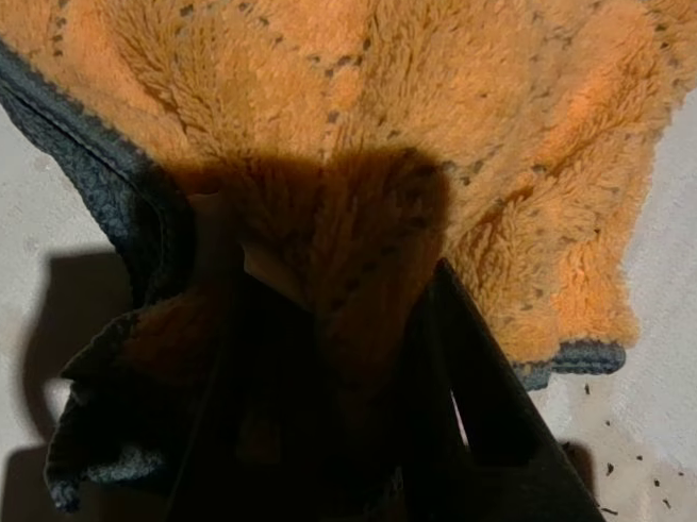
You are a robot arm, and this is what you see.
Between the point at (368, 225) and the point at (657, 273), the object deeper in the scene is the point at (657, 273).
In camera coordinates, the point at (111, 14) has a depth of 4.4 inches.
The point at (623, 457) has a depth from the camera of 5.5 inches.
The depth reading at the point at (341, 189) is 4.1 inches.
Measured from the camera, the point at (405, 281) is 4.0 inches away.
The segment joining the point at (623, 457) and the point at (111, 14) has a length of 5.0 inches.
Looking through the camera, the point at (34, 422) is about 5.0 inches away.
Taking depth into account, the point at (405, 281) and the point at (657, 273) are 2.6 inches apart.
